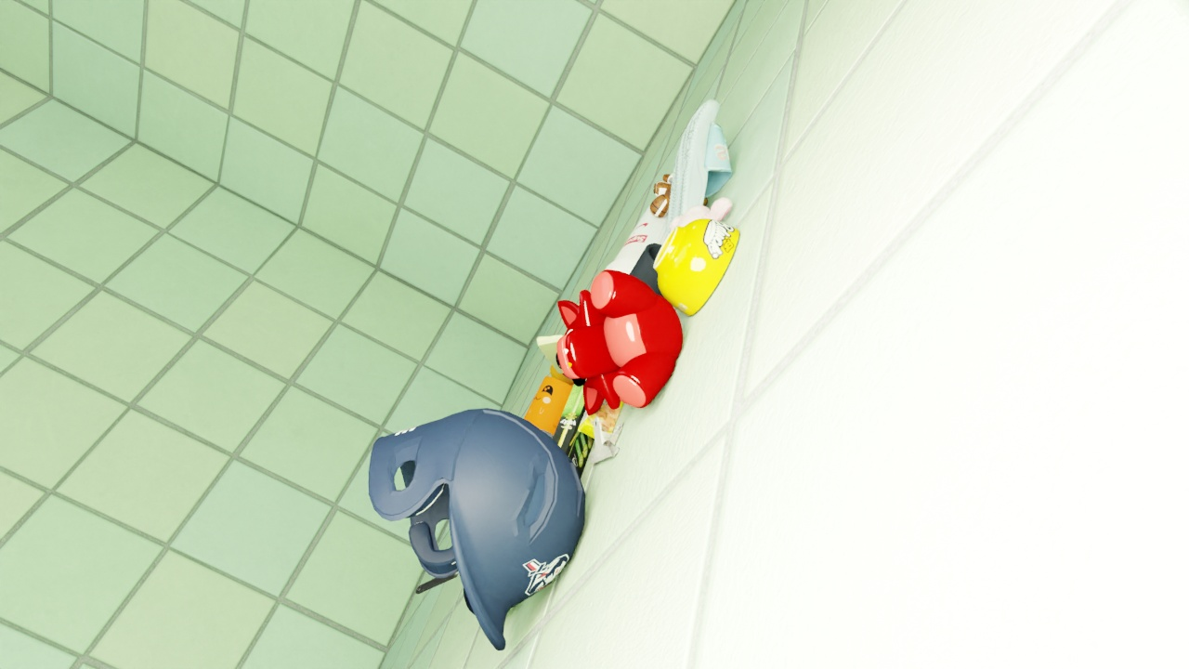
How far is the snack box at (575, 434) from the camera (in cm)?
116.7
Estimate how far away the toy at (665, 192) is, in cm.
133.1
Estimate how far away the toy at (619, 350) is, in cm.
100.4
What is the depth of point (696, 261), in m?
0.977
